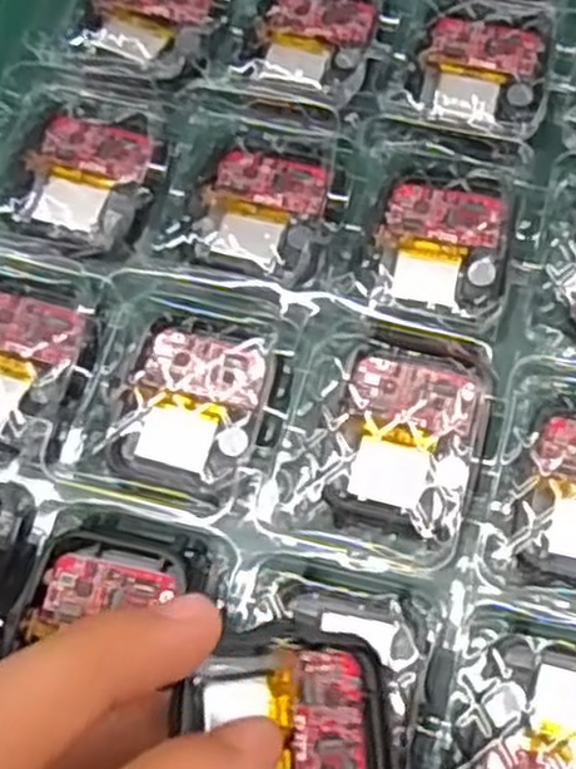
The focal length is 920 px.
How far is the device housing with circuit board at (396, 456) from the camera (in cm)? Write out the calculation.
Endpoints: (430, 355), (392, 534)
True size ≈ 4.3 cm
Apparent size = √((430 - 392)² + (534 - 355)²) = 183 px
Distance from the camera = focal length × true size / apparent size = 920 × 4.3 / 183 = 21.6 cm
